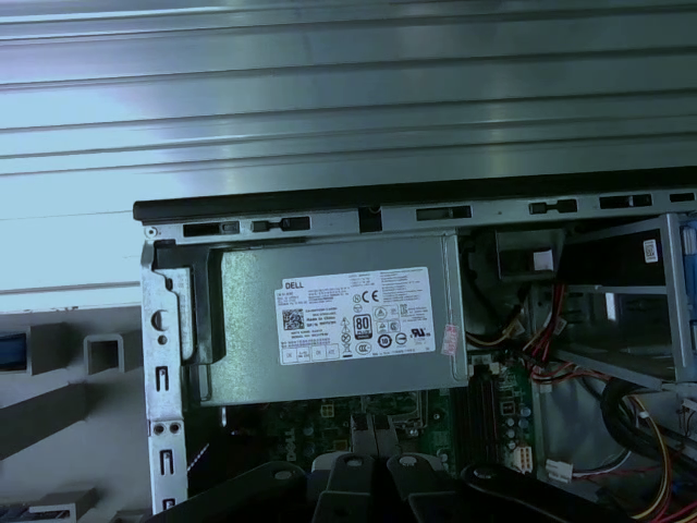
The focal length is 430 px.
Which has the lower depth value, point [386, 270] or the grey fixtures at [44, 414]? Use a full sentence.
Of point [386, 270] and the grey fixtures at [44, 414], the shallower in depth is point [386, 270].
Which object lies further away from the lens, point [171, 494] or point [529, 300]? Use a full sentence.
As for point [171, 494] and point [529, 300], the farther away is point [529, 300].
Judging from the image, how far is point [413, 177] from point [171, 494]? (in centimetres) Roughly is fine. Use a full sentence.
The real-world distance between point [413, 177] and point [171, 494] is approximately 30 cm.
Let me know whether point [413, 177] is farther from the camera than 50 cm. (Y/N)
N.
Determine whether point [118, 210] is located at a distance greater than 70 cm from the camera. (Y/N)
N.
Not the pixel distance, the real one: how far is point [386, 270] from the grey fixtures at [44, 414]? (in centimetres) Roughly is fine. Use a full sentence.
The distance from point [386, 270] to the grey fixtures at [44, 414] is 28 cm.
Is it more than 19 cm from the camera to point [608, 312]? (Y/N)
Y.
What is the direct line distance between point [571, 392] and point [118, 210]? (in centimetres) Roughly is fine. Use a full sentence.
The actual distance between point [571, 392] and point [118, 210] is close to 43 cm.
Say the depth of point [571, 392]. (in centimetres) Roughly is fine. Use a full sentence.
From where the picture was taken, point [571, 392] is about 37 cm away.
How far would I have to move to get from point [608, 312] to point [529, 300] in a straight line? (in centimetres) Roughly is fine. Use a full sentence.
Measured point to point, point [608, 312] and point [529, 300] are 7 cm apart.
